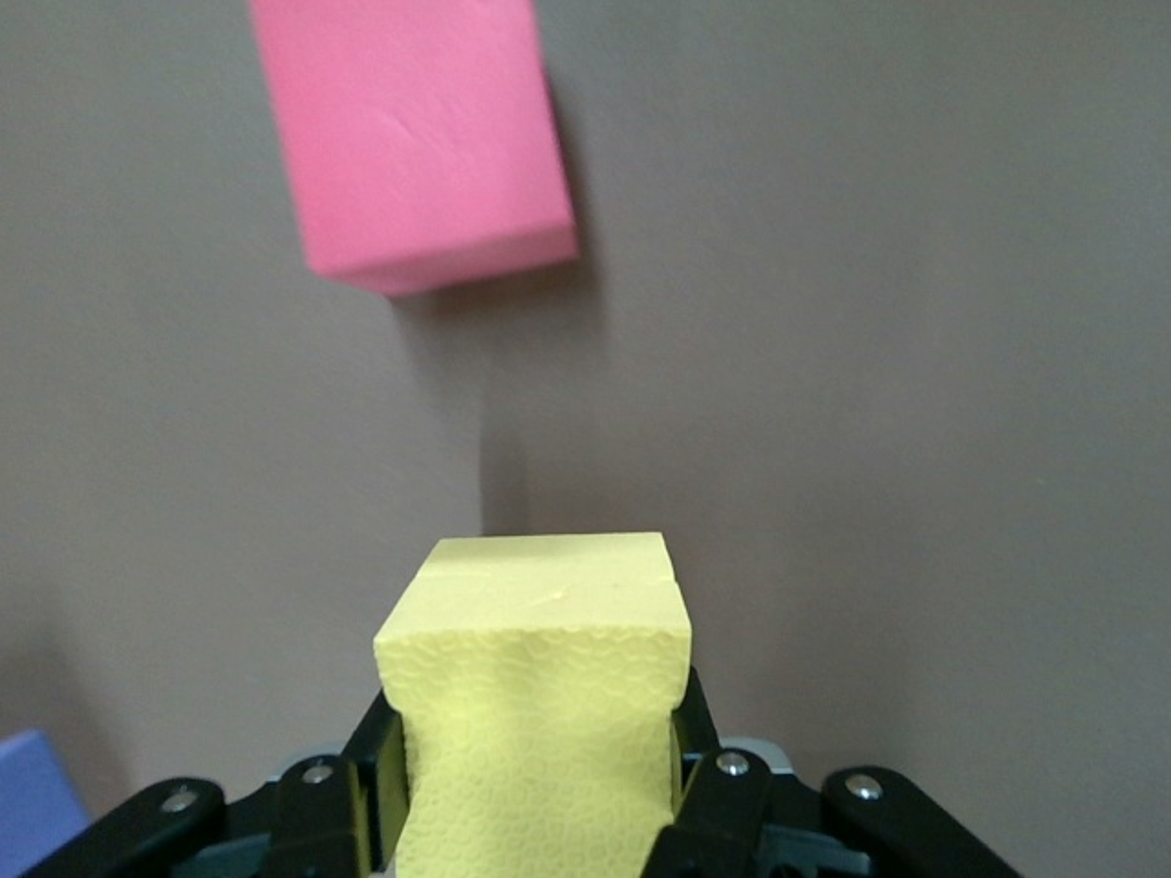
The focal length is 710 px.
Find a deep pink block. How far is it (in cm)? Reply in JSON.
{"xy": [412, 108], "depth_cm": 15.1}
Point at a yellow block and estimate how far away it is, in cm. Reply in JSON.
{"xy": [535, 653], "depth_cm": 12.8}
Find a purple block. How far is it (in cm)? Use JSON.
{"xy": [42, 814], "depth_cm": 22.0}
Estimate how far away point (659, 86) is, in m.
0.206
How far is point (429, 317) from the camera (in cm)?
21.4
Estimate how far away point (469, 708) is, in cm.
13.0
